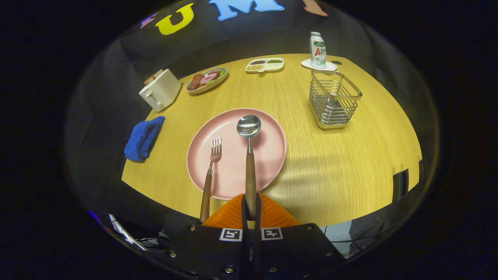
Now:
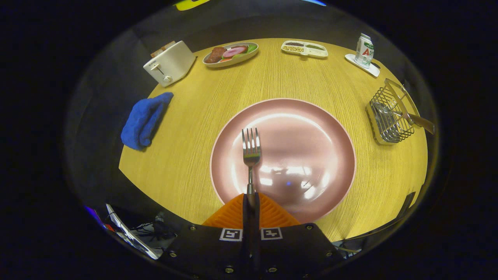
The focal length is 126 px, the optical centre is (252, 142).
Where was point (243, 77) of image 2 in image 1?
[213, 100]
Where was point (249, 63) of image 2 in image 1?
[220, 87]
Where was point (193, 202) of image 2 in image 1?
[179, 192]
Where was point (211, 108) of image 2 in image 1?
[191, 125]
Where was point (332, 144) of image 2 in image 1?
[273, 135]
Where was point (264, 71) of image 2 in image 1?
[229, 92]
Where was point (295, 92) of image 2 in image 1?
[248, 104]
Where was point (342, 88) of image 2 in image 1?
[290, 92]
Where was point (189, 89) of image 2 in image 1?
[176, 113]
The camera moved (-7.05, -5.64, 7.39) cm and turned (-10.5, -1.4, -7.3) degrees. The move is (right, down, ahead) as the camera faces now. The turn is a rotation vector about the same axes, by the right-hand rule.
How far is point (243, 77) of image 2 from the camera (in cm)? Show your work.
In image 1: (213, 100)
Lens distortion: too large to triangulate
Depth ≈ 26.9 cm
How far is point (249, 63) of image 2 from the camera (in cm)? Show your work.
In image 1: (220, 87)
Lens distortion: too large to triangulate
Depth ≈ 29.6 cm
